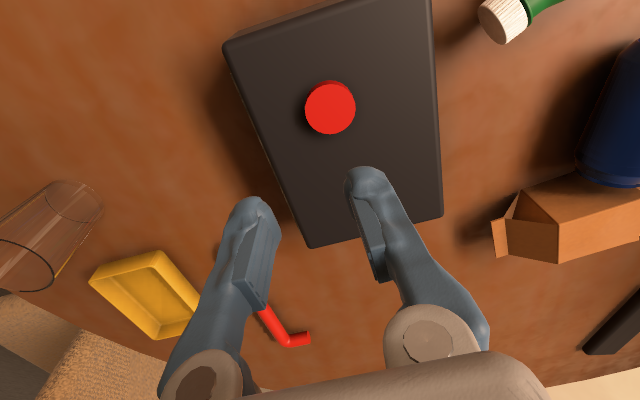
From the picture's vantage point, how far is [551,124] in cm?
30.9

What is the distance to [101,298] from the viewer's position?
1.402ft

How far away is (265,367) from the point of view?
1.844ft

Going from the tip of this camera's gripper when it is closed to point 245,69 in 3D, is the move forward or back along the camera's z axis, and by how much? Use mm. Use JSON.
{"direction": "forward", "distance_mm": 85}

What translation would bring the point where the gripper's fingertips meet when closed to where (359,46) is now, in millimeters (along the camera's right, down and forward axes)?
(30, -105, 81)

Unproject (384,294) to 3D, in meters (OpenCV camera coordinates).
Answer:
(0.096, 0.140, 0.455)

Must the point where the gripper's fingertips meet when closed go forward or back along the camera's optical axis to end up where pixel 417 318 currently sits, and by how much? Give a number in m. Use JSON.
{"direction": "back", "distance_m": 0.058}

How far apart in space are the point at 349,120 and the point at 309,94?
34mm

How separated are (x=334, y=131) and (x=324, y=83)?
0.113 ft

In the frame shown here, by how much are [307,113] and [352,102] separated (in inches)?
1.28

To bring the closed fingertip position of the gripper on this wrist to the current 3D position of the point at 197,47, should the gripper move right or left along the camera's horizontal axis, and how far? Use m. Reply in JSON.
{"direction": "left", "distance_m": 0.097}

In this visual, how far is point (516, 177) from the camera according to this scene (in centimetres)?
34.5

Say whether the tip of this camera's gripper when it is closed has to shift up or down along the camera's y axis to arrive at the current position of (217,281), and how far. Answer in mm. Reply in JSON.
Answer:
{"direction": "down", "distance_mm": 22}

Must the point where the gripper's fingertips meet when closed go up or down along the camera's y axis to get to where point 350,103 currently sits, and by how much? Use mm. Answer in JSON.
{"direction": "up", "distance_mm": 70}

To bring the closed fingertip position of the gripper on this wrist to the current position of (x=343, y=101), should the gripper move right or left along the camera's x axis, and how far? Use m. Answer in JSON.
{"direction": "right", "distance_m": 0.020}

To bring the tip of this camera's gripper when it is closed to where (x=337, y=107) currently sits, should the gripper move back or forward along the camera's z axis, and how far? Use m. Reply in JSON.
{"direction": "forward", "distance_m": 0.094}

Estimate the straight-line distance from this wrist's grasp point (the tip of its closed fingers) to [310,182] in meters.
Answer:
0.142

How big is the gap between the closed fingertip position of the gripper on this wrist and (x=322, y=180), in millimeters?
141

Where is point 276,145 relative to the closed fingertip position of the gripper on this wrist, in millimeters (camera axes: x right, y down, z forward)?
(-31, -46, 119)

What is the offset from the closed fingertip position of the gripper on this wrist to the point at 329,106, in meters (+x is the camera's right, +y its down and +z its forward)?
(0.010, -0.068, 0.093)
